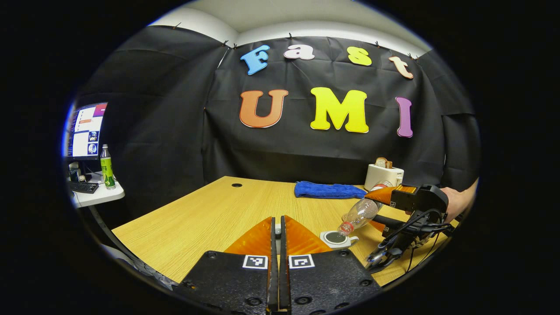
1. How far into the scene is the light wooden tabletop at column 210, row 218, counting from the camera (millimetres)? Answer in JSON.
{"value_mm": 331}
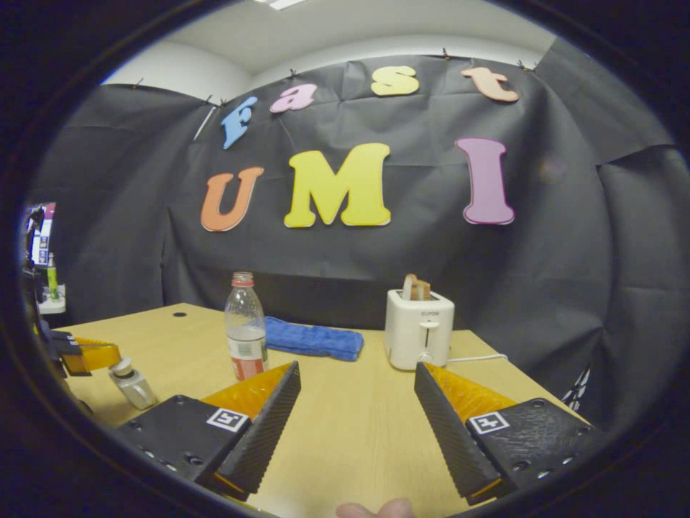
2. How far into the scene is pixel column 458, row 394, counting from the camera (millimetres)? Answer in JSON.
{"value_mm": 90}
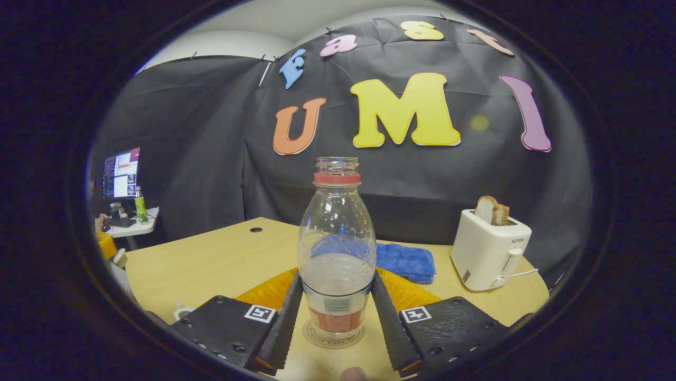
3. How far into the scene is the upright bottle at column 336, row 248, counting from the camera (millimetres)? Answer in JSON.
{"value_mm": 98}
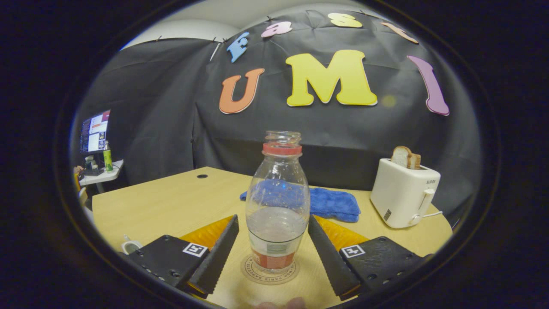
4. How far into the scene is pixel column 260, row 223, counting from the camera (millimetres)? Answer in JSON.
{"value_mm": 108}
